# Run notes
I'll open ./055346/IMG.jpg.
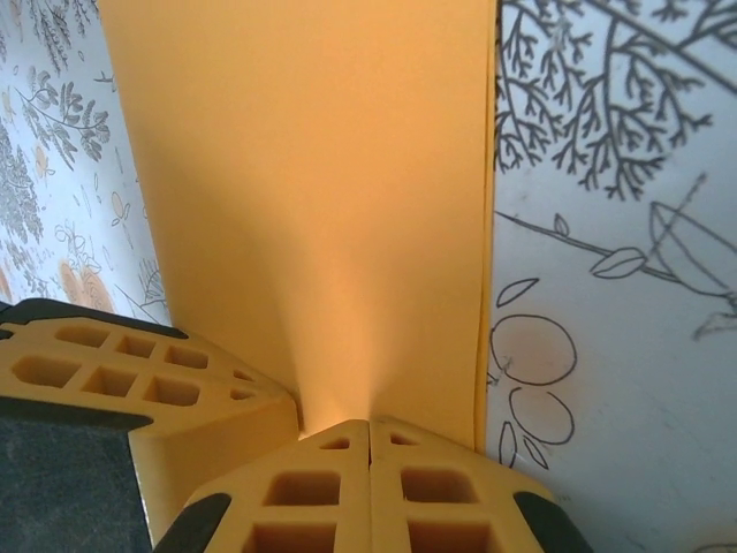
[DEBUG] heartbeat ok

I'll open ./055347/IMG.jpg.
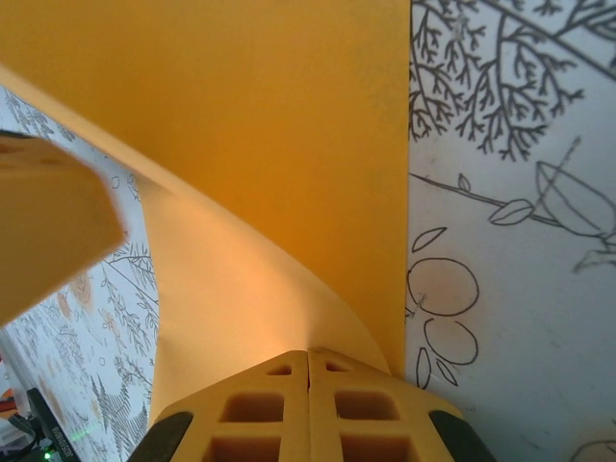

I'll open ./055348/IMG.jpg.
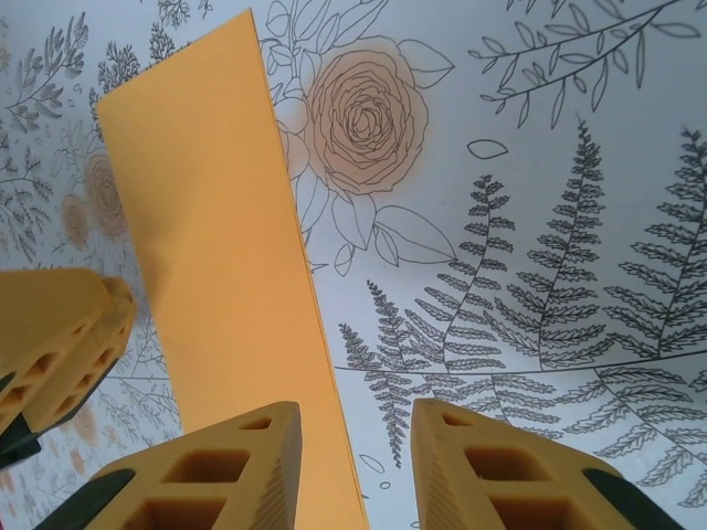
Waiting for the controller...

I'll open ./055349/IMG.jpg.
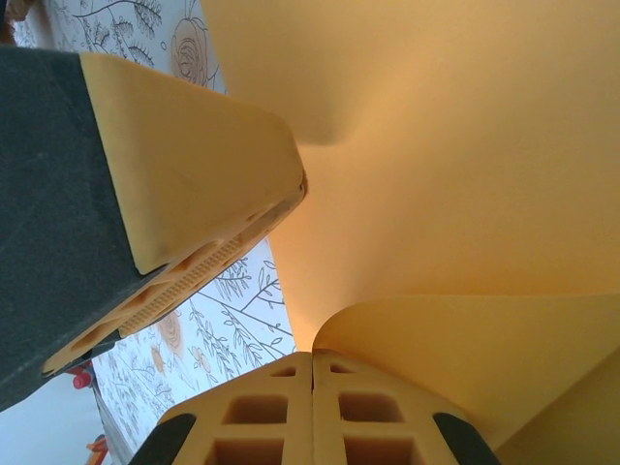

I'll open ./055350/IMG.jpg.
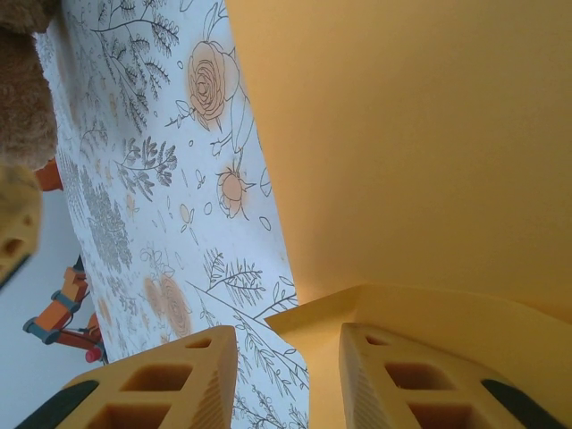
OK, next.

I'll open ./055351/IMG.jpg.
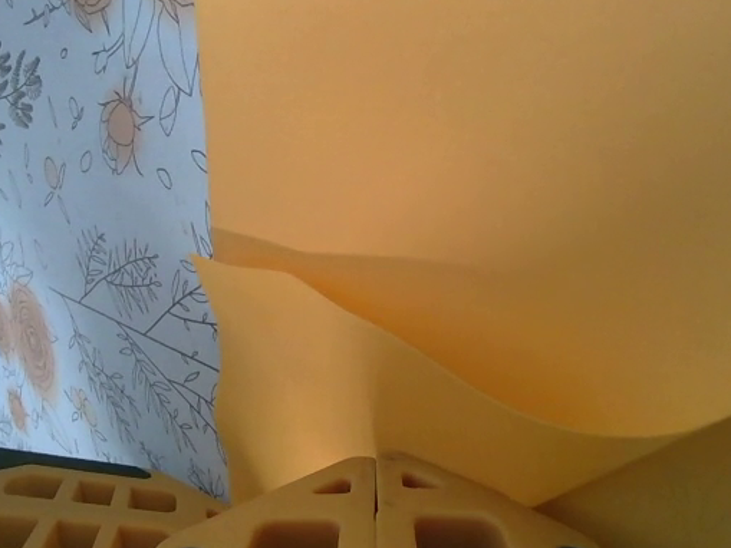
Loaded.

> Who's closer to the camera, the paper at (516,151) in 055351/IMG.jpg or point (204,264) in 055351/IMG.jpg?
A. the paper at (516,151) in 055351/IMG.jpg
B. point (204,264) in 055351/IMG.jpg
A. the paper at (516,151) in 055351/IMG.jpg
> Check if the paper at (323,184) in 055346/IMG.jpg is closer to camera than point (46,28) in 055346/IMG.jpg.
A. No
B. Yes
B. Yes
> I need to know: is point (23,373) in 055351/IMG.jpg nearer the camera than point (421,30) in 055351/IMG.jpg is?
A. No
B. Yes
A. No
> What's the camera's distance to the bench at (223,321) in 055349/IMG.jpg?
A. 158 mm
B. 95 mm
A. 158 mm
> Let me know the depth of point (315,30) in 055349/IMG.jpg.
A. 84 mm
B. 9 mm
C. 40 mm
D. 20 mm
A. 84 mm
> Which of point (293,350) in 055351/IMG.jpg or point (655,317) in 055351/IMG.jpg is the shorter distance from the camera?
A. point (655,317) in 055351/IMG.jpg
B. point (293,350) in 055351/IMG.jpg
A. point (655,317) in 055351/IMG.jpg
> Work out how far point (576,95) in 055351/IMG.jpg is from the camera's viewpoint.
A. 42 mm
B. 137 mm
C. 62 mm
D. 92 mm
C. 62 mm
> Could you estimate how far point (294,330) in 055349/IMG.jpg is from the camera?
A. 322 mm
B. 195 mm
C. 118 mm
C. 118 mm
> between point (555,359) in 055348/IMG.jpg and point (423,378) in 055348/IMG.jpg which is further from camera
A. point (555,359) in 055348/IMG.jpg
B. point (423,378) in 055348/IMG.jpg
B. point (423,378) in 055348/IMG.jpg
